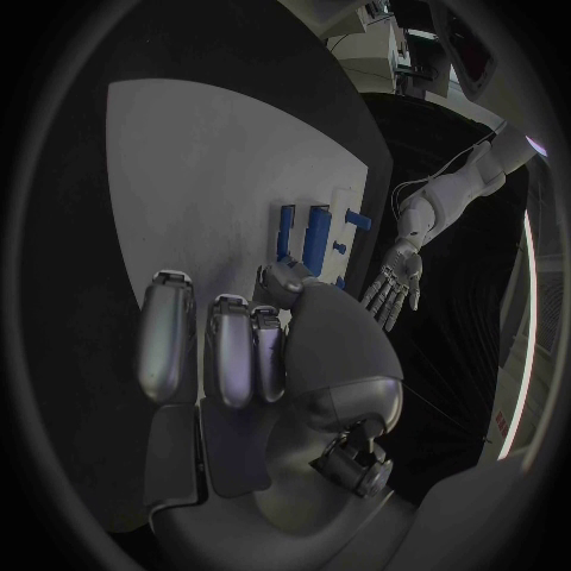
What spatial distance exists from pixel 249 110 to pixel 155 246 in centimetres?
10.9

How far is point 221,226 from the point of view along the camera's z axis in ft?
0.40

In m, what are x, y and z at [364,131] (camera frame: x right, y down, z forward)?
(0.171, -0.255, 0.253)

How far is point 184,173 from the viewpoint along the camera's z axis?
0.09 meters

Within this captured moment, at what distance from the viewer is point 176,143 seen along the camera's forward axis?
73 mm

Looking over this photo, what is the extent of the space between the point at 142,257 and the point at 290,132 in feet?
0.52

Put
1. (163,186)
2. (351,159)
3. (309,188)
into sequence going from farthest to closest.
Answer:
(351,159) > (309,188) > (163,186)

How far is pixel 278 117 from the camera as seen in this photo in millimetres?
119

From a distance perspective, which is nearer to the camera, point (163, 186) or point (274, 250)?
point (163, 186)

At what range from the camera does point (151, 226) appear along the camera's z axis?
0.08 m

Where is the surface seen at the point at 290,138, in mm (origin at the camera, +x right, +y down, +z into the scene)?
(8, -118, 138)

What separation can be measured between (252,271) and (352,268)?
0.41 m

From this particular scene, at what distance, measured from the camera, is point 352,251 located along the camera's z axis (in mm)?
424

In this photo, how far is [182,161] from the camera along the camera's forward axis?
3.18 inches

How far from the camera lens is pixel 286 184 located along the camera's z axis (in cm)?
15.6

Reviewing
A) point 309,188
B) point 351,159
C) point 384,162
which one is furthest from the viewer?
point 384,162

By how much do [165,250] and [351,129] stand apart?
30.7 centimetres

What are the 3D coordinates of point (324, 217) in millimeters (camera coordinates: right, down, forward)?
(47, -61, 175)

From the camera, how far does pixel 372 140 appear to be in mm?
300

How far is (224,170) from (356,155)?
0.909 ft

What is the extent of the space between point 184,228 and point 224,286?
2.28 inches

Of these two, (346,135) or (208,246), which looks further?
(346,135)

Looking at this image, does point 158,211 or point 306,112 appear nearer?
point 158,211
